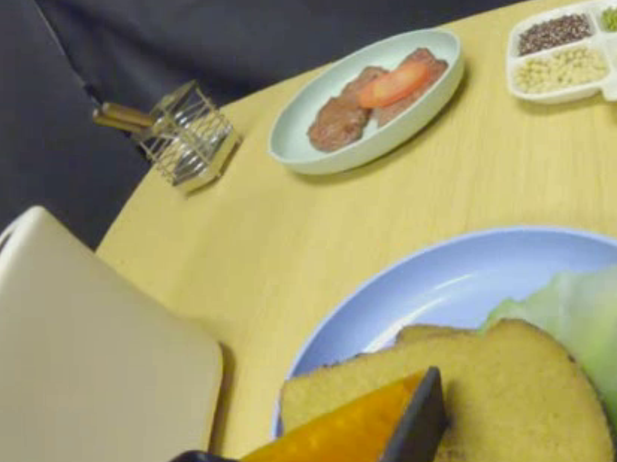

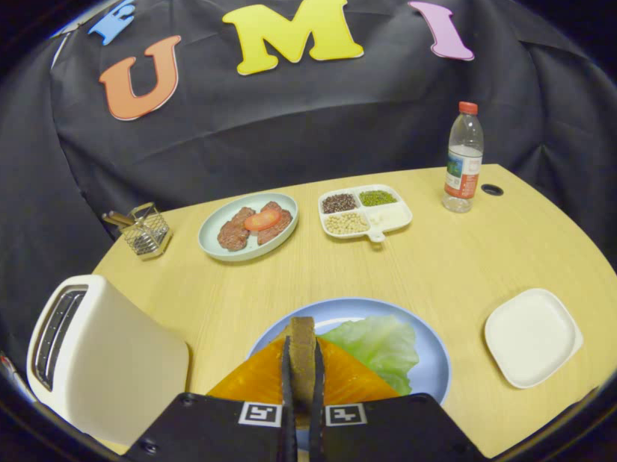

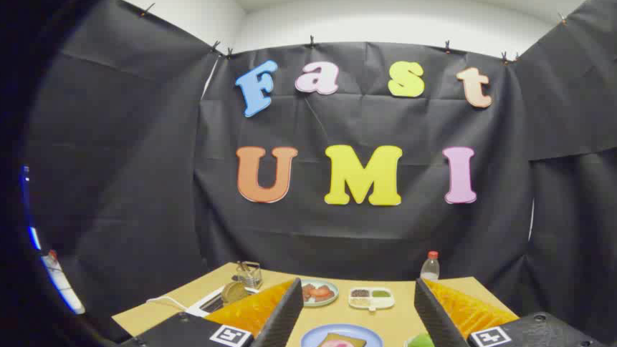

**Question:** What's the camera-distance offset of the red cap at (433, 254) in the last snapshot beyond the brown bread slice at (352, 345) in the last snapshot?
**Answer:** Estimated 20.4 centimetres.

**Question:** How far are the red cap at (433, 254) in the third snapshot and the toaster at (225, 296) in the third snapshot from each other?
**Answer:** Close to 59.6 centimetres.

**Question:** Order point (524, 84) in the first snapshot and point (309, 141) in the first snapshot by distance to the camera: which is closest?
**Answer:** Point (524, 84) in the first snapshot, by the look of it.

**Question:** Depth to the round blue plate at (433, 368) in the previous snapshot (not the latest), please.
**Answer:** I'd say 16.4 centimetres.

